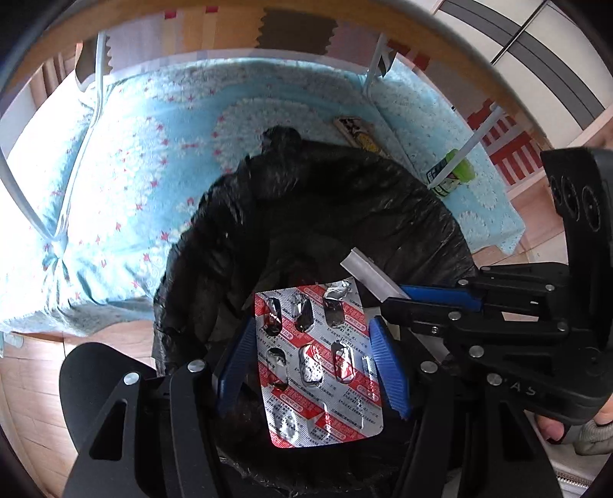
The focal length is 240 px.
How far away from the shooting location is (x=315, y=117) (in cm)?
37.3

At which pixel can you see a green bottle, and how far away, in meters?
[452, 176], 0.380 meters

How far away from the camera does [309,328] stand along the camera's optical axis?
118 millimetres

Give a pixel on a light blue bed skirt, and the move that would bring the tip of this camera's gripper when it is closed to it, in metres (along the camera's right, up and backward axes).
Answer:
(127,184), offset (-0.258, 0.143, -0.105)

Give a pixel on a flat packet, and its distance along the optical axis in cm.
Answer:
(358, 134), 40.0 cm

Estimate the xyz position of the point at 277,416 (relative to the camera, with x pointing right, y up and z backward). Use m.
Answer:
(-0.018, -0.075, -0.097)

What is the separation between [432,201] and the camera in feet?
0.542

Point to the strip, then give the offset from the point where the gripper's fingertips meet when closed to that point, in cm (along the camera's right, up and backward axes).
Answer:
[369, 277], offset (3.5, 2.6, -1.1)

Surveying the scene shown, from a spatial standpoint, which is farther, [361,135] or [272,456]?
[361,135]

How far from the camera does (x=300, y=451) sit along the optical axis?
0.124 m

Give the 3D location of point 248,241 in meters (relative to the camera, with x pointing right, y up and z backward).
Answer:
(-0.038, 0.012, -0.133)

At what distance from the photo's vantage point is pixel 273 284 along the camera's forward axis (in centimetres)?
26.1

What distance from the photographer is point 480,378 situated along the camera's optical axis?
6.5 centimetres

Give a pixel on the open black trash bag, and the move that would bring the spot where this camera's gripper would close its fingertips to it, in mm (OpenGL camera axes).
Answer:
(306,214), offset (-5, 74, -59)

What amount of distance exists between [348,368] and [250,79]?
512 millimetres

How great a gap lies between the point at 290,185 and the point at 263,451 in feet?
0.531

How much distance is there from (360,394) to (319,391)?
2.1cm

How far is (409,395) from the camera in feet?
0.213

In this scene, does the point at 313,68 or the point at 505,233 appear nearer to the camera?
the point at 313,68

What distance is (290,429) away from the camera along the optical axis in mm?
94

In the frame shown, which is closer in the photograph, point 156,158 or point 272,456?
point 272,456

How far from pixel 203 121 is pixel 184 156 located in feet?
0.258
